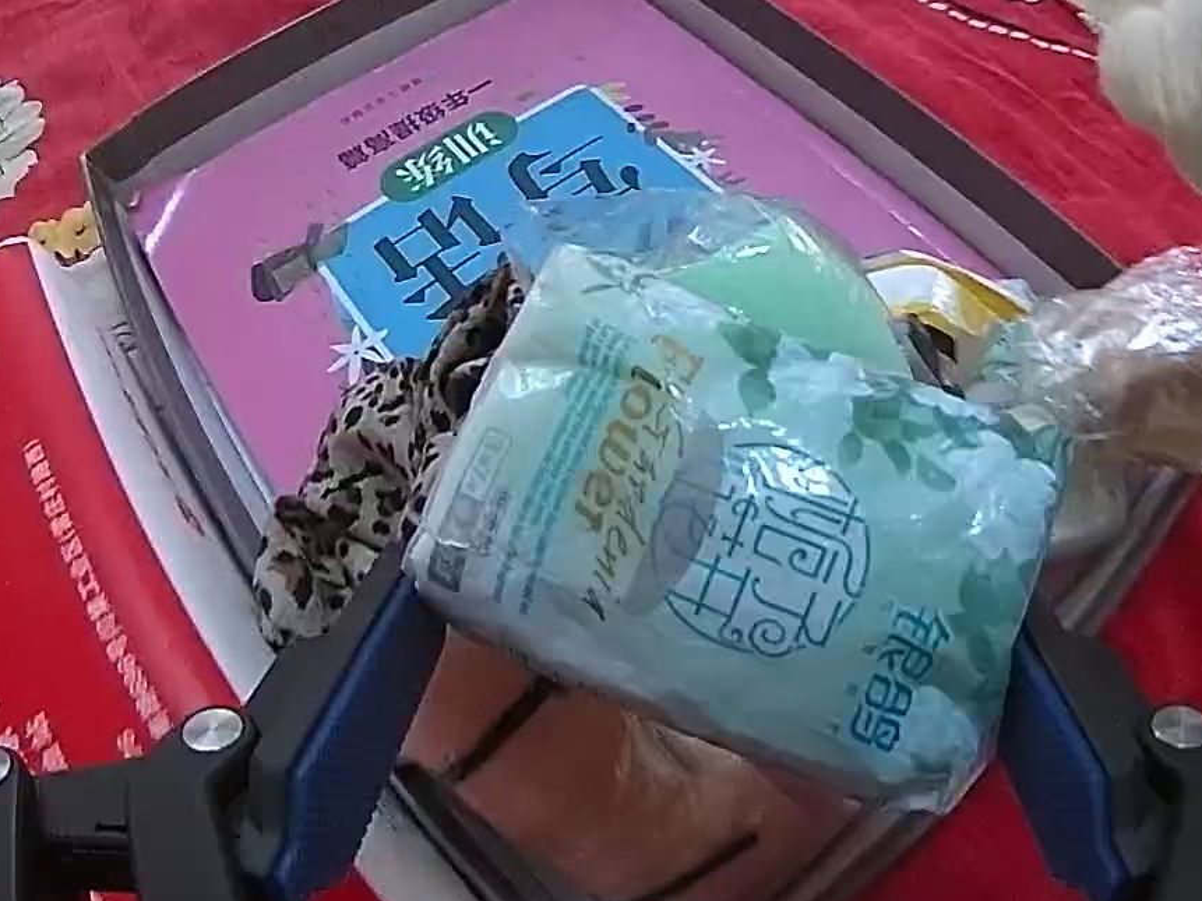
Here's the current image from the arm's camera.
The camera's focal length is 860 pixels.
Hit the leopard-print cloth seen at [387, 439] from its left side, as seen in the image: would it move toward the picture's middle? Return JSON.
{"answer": "yes"}

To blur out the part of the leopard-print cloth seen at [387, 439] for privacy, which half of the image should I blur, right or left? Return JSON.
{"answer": "left"}

